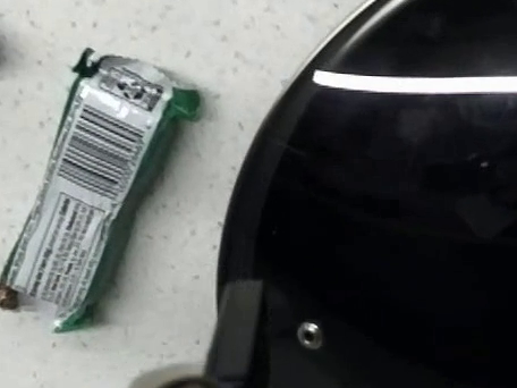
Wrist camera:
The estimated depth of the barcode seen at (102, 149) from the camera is 0.321 meters.
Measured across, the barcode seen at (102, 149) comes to 0.027 meters.
